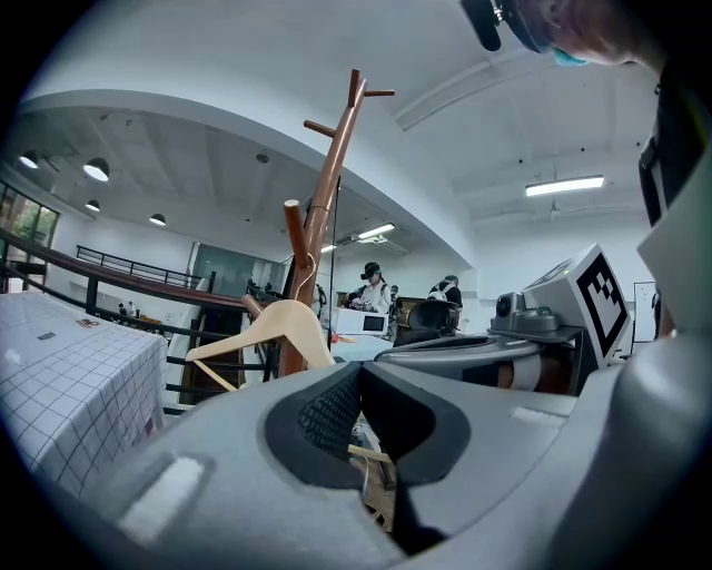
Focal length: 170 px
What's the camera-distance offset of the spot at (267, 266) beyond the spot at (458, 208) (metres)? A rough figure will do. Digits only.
2.2
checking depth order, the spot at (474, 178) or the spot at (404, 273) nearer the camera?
spot at (474, 178)
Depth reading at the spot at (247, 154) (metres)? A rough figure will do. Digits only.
2.2
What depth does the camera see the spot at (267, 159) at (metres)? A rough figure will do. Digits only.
2.0
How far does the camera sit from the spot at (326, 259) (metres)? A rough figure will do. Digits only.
4.7
